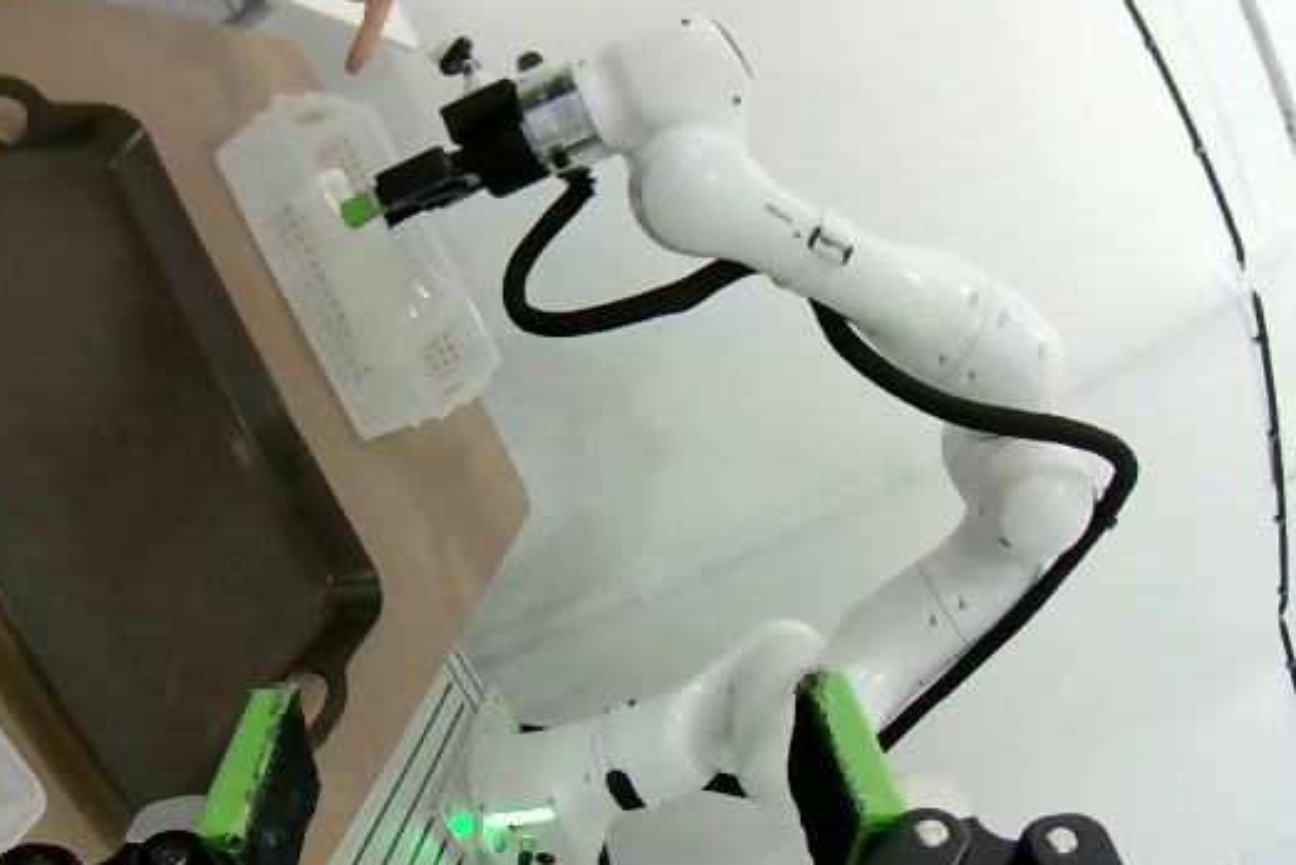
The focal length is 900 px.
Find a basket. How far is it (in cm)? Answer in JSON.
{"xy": [377, 293], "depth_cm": 67.6}
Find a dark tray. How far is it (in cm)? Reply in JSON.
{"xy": [122, 477], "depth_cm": 45.4}
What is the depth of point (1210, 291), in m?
1.266
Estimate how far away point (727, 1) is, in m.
1.284
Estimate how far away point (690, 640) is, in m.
1.776
